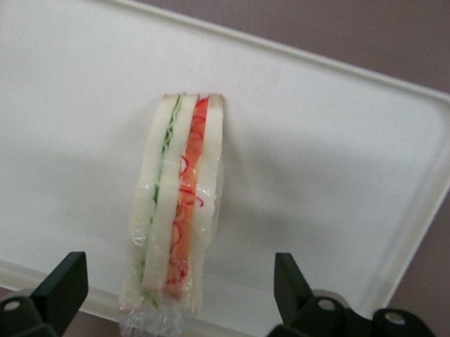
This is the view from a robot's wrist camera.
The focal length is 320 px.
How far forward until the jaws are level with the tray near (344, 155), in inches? 3.5in
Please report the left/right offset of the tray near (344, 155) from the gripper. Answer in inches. 4.7in to the right
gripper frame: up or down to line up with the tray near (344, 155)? up
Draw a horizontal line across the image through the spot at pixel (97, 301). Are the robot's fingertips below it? no
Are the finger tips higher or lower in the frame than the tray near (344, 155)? lower
